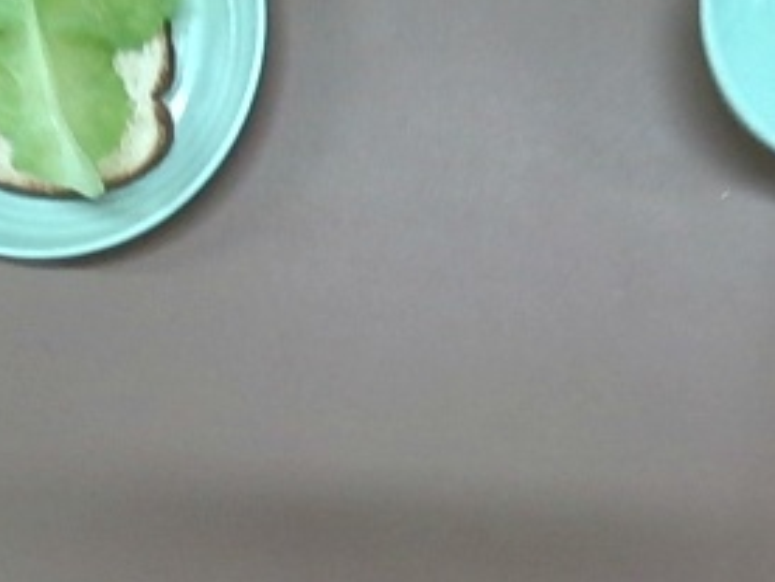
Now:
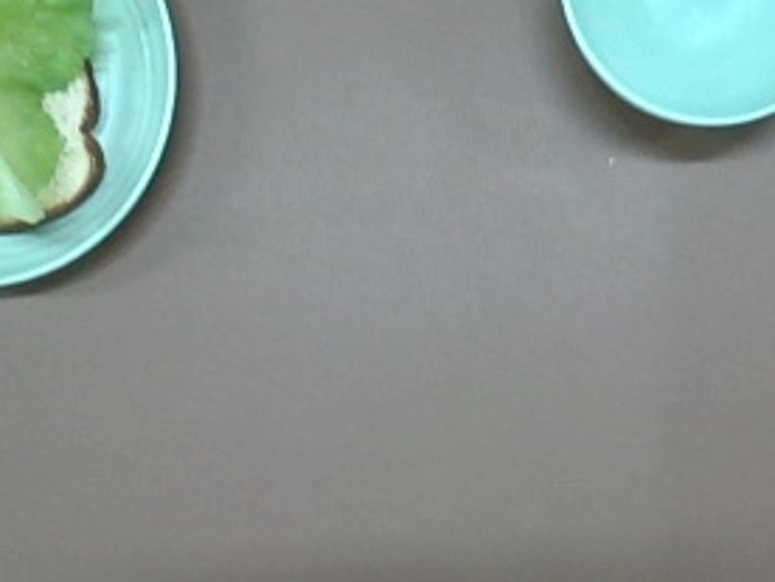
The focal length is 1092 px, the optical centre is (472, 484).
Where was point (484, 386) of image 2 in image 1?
[557, 422]
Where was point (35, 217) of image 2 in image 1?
[92, 189]
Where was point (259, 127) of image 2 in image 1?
[347, 114]
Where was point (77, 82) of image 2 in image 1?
[153, 43]
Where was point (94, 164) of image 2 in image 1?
[162, 135]
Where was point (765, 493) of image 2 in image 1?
out of view
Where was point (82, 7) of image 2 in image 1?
out of view
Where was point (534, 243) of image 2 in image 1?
[630, 274]
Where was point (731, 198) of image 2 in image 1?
out of view
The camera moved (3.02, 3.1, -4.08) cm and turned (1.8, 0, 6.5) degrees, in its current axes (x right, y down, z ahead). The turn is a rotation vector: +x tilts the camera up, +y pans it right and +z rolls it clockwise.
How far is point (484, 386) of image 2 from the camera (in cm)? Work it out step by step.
Match in image 1: (557, 422)
Lens distortion: small
Corrected for the turn = (557, 422) rotated by (-1.8, 0, -6.5) degrees = (551, 447)
Disparity in x = 551 − 484 = 67 px
Pixels from centre = 551 − 472 = 79 px
Depth = (focal length × move right − pixels from centre × move ahead) / disparity = (1092 × 3.02 − 79 × (-4.08)) / 67 = (3297.84 − (-322.32)) / 67 = 3620.16 / 67 = 54.0 cm
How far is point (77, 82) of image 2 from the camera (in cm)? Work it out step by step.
Match in image 1: (153, 43)
Lens distortion: small
Corrected for the turn = (153, 43) rotated by (-1.8, 0, -6.5) degrees = (111, 121)
Disparity in y = 121 − 82 = 39 px
Pixels from centre = 121 − 484 = -363 px
Depth = (focal length × move down − pixels from centre × move ahead) / disparity = (1092 × 3.1 − (-363) × (-4.08)) / 39 = (3385.2 − 1481.04) / 39 = 1904.16 / 39 = 48.8 cm
